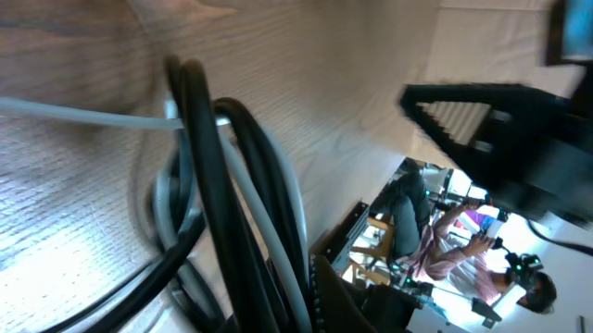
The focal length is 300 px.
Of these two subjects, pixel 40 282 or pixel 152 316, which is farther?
pixel 152 316

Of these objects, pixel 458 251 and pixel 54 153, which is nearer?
pixel 54 153

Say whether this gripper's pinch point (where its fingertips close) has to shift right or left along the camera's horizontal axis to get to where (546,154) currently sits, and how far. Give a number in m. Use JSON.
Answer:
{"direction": "right", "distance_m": 0.139}

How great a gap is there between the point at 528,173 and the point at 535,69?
25.43 inches

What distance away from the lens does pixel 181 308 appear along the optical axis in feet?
0.847

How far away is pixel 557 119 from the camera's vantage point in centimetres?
16.5

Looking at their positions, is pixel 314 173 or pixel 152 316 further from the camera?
pixel 314 173

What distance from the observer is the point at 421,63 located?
690mm

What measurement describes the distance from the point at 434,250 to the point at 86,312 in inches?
82.08

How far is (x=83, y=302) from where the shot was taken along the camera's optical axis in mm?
186

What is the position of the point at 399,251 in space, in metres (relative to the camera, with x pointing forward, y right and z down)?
(1.937, 0.653, 0.545)

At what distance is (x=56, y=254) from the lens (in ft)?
0.537

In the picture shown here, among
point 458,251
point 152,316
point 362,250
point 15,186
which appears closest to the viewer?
point 15,186

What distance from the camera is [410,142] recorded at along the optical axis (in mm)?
870

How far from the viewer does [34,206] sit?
0.487 feet

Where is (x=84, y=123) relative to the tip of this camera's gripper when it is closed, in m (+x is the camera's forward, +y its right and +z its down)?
(0.060, -0.111, -0.056)

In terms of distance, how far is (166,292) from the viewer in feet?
0.783

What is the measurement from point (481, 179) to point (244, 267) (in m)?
0.183

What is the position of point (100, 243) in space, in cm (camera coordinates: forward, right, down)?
(18.3, -12.2, 4.7)

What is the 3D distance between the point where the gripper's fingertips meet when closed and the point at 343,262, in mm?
482

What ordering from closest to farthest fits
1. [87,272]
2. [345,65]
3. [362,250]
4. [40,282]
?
1. [40,282]
2. [87,272]
3. [345,65]
4. [362,250]

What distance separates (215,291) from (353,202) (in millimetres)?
350

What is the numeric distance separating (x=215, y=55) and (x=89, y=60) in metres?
0.082

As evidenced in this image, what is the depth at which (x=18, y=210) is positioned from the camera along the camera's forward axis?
0.471 ft

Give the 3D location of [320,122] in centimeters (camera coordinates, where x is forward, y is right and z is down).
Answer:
(36.9, 2.6, -5.4)

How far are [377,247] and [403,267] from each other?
0.672 ft

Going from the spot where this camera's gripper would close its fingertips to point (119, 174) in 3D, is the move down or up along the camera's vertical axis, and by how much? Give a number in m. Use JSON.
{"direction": "up", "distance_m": 0.029}
